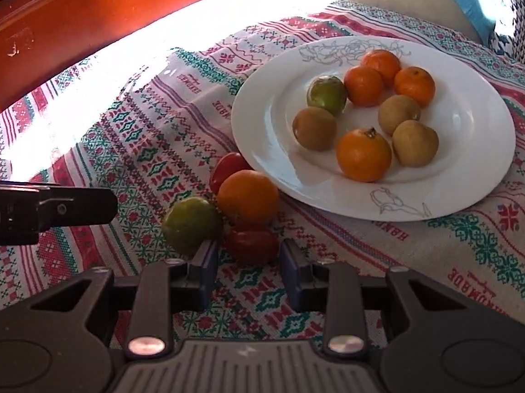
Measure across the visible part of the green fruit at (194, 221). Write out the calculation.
Real size ≈ 3.3 cm
Opposite edges: (166, 243), (216, 206)
Apparent size = √((216 - 166)² + (243 - 206)²) = 62 px
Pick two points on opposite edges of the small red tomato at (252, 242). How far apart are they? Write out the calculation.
Real size ≈ 1.7 cm
Opposite edges: (252, 230), (252, 264)
Apparent size = 264 - 230 = 34 px
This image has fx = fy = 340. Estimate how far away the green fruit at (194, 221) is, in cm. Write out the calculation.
Distance = focal length · real size / apparent size = 340 · 3.3 / 62 = 18.1 cm
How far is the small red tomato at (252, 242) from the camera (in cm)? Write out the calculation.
Distance = focal length · real size / apparent size = 340 · 1.7 / 34 = 17.0 cm
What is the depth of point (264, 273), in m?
0.16
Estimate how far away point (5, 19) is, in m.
0.29
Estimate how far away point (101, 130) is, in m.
0.27
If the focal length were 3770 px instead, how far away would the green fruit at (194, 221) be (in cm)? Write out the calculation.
Distance = focal length · real size / apparent size = 3770 · 3.3 / 62 = 200.7 cm
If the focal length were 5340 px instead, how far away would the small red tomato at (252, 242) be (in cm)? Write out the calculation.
Distance = focal length · real size / apparent size = 5340 · 1.7 / 34 = 267.0 cm
